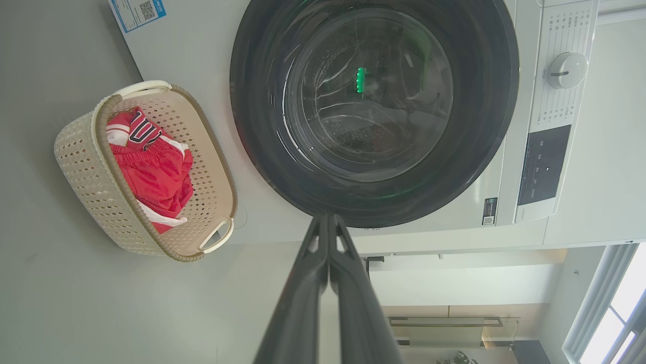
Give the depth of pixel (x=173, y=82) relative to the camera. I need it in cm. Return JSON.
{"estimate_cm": 44.8}
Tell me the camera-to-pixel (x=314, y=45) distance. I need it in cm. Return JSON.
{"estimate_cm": 41.1}
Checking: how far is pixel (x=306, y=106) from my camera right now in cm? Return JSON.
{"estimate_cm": 46.6}
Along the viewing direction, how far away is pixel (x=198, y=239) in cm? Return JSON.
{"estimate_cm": 44.9}
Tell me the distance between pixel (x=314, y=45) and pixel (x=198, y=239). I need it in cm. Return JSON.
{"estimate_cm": 39.9}
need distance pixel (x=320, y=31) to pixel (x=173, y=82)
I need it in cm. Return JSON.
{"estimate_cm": 28.4}
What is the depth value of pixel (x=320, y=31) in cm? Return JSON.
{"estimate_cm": 40.3}
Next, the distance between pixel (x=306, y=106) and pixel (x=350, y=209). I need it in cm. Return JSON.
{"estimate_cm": 21.5}
